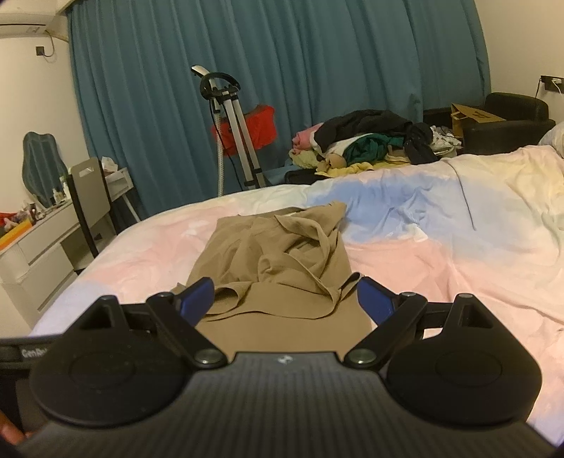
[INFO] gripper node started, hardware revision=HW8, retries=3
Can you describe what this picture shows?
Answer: A black gripper is in front of a tan garment lying on a pastel bedspread, with a heap of clothes, a dressing table and a long teal curtain in the background.
Depth estimate for the tan garment at [282, 261], please.
Answer: 36.1 centimeters.
how far away is the tan garment at [282, 261] from the spot at pixel [201, 261]
Answer: 14.6 centimeters.
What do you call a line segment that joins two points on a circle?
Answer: It is called a chord.
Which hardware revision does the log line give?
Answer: Hardware revision HW8
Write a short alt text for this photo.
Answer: A black robot gripper faces a tan garment on a bed in a bedroom.
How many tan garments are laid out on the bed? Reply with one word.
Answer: One
